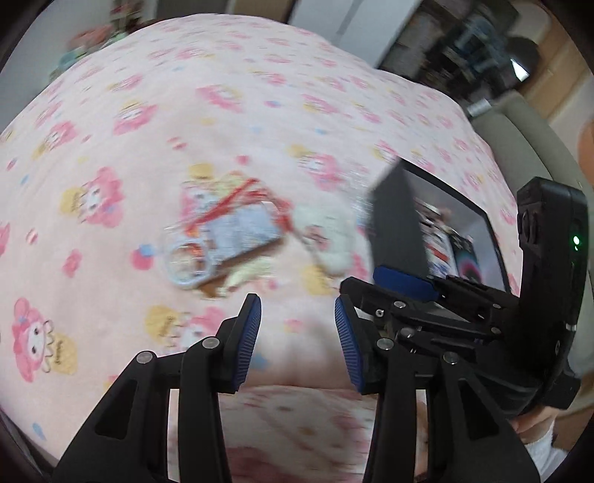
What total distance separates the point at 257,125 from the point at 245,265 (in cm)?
24.7

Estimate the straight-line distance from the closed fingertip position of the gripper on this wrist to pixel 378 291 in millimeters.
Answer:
53

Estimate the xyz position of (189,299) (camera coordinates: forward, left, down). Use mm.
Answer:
(214, 109, 60)

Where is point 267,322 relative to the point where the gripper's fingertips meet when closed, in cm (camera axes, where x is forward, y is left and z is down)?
(10.3, 2.9, 5.1)

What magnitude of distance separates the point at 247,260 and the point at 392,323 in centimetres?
18.5

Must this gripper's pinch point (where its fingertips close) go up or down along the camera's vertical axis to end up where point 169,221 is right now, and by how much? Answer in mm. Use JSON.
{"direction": "up", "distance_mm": 59}

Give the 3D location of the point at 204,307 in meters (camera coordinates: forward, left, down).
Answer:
(0.216, 0.095, 0.068)

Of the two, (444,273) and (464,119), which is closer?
(444,273)

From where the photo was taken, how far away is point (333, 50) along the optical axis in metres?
0.74

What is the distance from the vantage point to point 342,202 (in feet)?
1.16

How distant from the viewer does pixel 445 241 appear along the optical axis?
0.36 meters

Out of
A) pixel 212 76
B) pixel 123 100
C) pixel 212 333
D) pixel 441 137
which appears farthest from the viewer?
pixel 441 137

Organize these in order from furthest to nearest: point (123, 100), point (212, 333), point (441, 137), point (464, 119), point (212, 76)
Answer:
point (464, 119) → point (441, 137) → point (212, 76) → point (123, 100) → point (212, 333)

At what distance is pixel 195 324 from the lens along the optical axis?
20.5cm

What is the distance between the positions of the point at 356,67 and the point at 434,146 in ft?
1.53

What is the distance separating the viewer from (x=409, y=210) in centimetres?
27.3

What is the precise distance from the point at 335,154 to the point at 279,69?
13.81 inches

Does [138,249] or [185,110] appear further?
[185,110]

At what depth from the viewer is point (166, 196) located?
0.807ft

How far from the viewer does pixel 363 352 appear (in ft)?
0.24

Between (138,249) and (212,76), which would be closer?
(138,249)

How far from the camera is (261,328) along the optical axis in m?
0.23

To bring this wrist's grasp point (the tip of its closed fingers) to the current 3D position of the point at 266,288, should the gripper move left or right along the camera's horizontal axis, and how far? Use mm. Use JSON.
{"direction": "left", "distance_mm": 32}

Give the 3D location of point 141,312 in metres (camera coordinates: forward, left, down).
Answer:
(0.187, 0.157, 0.072)

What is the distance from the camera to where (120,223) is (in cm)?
20.9

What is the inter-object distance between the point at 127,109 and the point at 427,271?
0.51 meters

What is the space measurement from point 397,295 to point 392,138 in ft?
1.77
